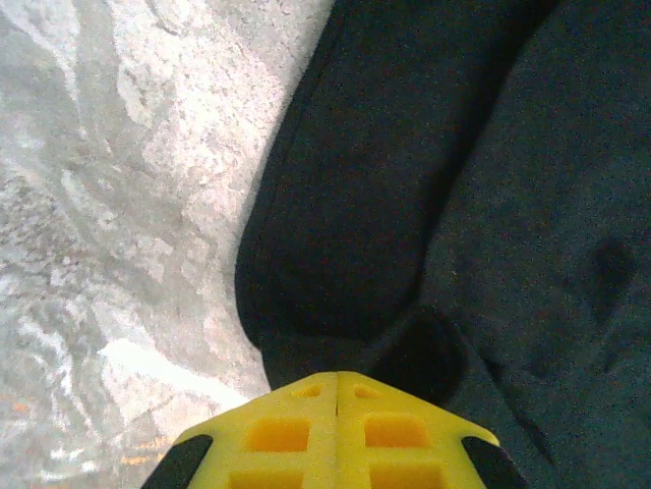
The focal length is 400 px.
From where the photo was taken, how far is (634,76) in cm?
14.7

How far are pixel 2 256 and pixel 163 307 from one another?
0.037 metres

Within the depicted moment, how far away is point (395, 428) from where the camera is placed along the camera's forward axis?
71mm

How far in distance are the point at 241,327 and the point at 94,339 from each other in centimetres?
3.9

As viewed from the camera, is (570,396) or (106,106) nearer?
(106,106)

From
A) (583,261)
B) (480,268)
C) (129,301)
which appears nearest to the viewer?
(129,301)

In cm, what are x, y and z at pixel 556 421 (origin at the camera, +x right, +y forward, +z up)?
(12.6, 21.9, -9.7)

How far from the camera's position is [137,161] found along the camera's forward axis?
96mm

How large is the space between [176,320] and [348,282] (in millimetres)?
54

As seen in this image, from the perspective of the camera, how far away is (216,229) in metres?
0.109

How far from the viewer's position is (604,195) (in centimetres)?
16.2

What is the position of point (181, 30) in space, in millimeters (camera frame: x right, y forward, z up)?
(-35, 93, 50)

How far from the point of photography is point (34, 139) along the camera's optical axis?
0.281ft

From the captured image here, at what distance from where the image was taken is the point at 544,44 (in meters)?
0.128

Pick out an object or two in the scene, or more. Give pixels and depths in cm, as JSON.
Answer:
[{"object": "black cloth", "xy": [459, 183], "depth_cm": 13.3}]

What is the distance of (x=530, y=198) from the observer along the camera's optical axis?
0.145 m

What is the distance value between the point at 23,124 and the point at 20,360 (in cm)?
5.6
